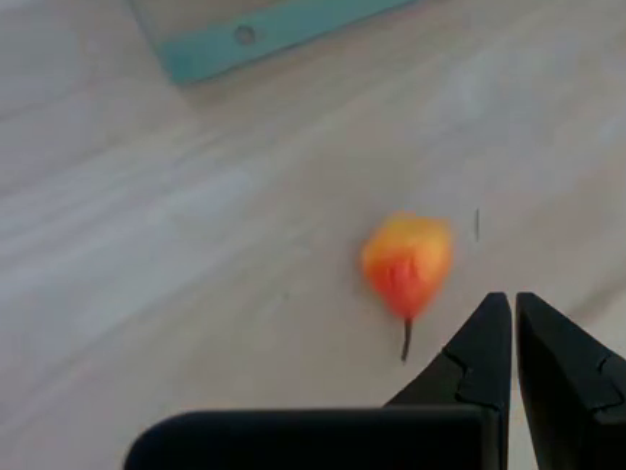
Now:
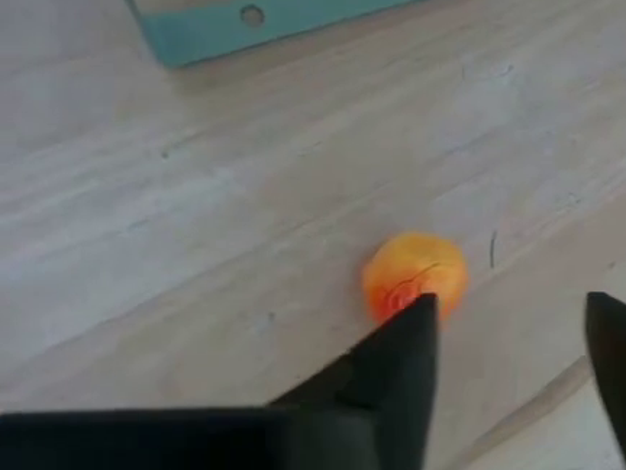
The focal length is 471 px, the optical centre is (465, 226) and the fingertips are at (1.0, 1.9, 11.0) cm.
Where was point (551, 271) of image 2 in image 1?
[532, 242]
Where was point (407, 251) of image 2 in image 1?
[400, 232]
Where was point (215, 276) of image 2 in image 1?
[233, 264]
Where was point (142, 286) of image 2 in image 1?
[171, 277]
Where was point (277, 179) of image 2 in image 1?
[281, 176]
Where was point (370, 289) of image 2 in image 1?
[370, 266]
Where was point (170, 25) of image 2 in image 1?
[178, 48]
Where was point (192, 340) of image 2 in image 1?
[218, 320]
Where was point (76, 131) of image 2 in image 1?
[104, 146]
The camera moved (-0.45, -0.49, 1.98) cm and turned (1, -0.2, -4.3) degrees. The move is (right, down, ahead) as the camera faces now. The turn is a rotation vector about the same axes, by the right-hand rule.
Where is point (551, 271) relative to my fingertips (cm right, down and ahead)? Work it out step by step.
Same point in image 1: (532, 242)
Lens distortion: small
With the camera's turn undone = (532, 242) rotated by (-1, 0.2, 4.3) degrees = (532, 255)
Shift in x = 532 - 551 = -19 px
Pixels from centre = 532 - 465 = 67 px
Depth = (focal length × move right - pixels from centre × move ahead) / shift = (471 × (-0.45) - 67 × 1.98) / (-19) = (-211.95 - 132.66) / (-19) = -344.61 / (-19) = 18.1 cm
Right of the camera = (x - centre x) × depth / focal length = (551 - 465) × 18.1 / 471 = 3.3 cm
Down from the camera = (y - centre y) × depth / focal length = (271 - 226) × 18.1 / 471 = 1.7 cm
Offset = (right, down, depth) - fingertips = (3.3, 1.7, 18.1) - (1.0, 1.9, 11.0) = (2.3, -0.2, 7.1) cm
Would closing now pinch that exact spot? no
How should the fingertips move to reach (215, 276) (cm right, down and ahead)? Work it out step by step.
Same point in image 1: (233, 264)
Lens distortion: small
With the camera's turn undone = (233, 264) rotated by (-1, 0.2, 4.3) degrees = (232, 255)
Shift in y = 255 - 276 = -21 px
Pixels from centre = 255 - 226 = 29 px
Depth = (focal length × move down - pixels from centre × move ahead) / shift = (471 × (-0.49) - 29 × 1.98) / (-21) = (-230.79 - 57.42) / (-21) = -288.21 / (-21) = 13.7 cm
Right of the camera = (x - centre x) × depth / focal length = (215 - 465) × 13.7 / 471 = -7.3 cm
Down from the camera = (y - centre y) × depth / focal length = (276 - 226) × 13.7 / 471 = 1.5 cm
Offset = (right, down, depth) - fingertips = (-7.3, 1.5, 13.7) - (1.0, 1.9, 11.0) = (-8.3, -0.4, 2.7) cm
Would closing now pinch that exact spot? no
